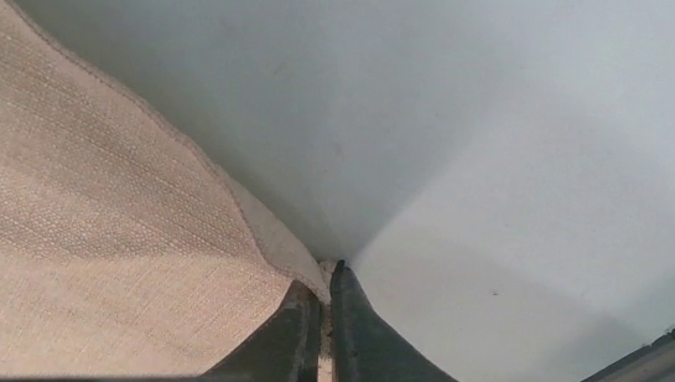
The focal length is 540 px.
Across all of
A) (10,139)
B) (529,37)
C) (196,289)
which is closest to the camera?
(529,37)

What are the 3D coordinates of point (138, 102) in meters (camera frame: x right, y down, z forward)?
(-0.044, -0.019, 0.117)

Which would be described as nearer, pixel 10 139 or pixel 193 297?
pixel 10 139

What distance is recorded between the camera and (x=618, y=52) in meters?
0.106

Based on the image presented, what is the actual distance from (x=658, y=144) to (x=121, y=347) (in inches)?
6.62

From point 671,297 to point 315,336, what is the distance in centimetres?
11.0

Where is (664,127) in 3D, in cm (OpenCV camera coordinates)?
(7.0, -1.4, 11.5)

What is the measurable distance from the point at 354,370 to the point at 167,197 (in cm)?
7.5

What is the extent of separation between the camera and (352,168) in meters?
0.126

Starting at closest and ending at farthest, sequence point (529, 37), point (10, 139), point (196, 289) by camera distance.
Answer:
point (529, 37), point (10, 139), point (196, 289)

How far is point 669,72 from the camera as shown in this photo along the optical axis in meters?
0.107

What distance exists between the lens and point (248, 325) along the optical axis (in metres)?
0.163

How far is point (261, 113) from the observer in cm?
11.8

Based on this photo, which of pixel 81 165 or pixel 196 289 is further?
pixel 196 289

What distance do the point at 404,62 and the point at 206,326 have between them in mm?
105

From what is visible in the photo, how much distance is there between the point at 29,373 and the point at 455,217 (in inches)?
6.51

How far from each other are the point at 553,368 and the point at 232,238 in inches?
4.38

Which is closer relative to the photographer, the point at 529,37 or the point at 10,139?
the point at 529,37

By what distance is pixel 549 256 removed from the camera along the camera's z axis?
14.0 cm

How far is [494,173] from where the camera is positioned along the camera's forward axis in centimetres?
12.5

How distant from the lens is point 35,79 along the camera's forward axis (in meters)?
0.116

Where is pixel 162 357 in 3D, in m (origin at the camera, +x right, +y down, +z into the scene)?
(-0.060, 0.057, 0.180)

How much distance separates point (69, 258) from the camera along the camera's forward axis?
0.491ft
